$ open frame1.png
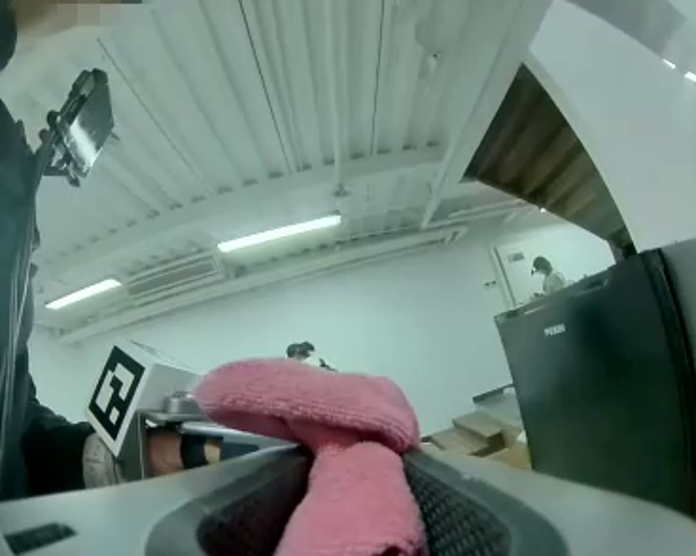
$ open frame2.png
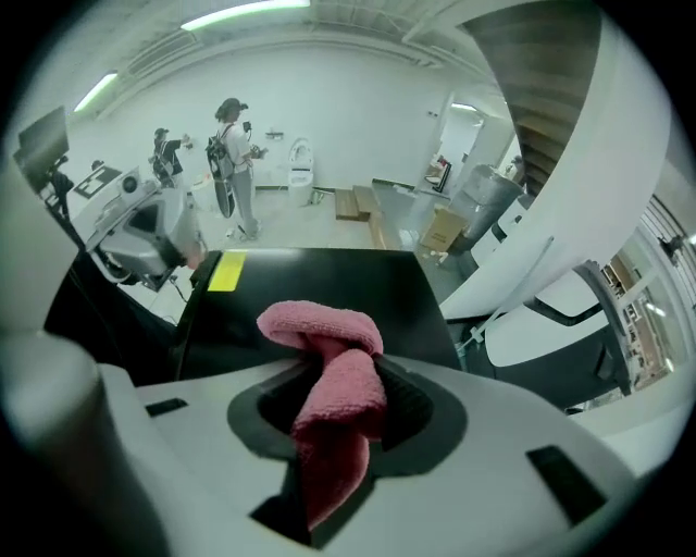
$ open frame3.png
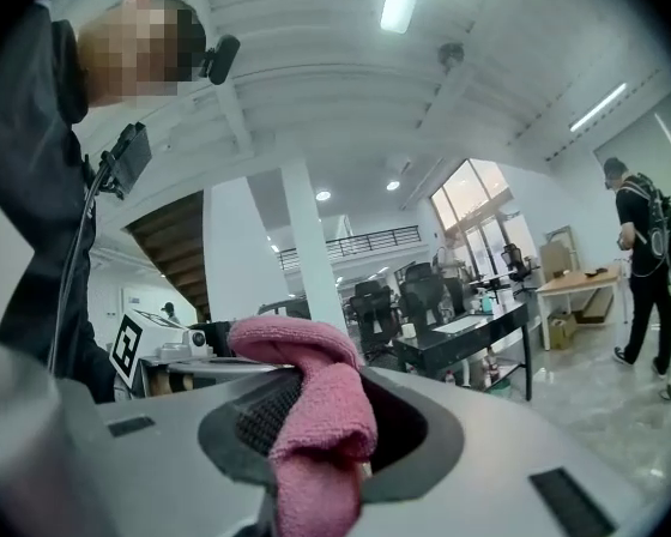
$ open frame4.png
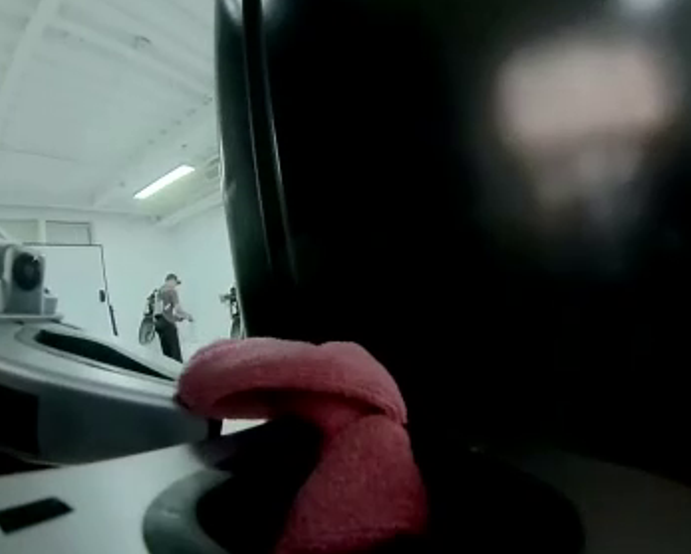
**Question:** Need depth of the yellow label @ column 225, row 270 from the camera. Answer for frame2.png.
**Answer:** The yellow label @ column 225, row 270 is at a depth of 0.7 ft.

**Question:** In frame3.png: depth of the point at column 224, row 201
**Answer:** The distance between the camera and the point at column 224, row 201 comes out to 6.4 ft.

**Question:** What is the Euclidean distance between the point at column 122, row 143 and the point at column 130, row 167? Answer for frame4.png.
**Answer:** The 3D distance between the point at column 122, row 143 and the point at column 130, row 167 comes to 1.6 ft.

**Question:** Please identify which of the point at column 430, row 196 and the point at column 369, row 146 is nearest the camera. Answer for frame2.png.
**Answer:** Of the point at column 430, row 196 and the point at column 369, row 146, nearest the camera position is the point at column 369, row 146.

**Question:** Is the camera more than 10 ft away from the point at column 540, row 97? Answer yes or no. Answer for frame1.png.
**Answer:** No

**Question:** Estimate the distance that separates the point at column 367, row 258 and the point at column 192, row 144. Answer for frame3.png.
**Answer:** The distance separating the point at column 367, row 258 and the point at column 192, row 144 is roughly 23.0 ft.

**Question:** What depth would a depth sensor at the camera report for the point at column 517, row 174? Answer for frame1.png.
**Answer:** Along the camera's viewing axis, the point at column 517, row 174 is 8.9 ft out.

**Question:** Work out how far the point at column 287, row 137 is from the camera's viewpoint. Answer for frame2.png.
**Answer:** From the lens, the point at column 287, row 137 is about 7.3 ft away.

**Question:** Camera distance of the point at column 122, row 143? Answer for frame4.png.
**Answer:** The point at column 122, row 143 lies at roughly 9.5 ft from the camera.

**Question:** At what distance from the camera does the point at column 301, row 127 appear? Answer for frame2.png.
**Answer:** The camera is separated from the point at column 301, row 127 by 7.0 ft.

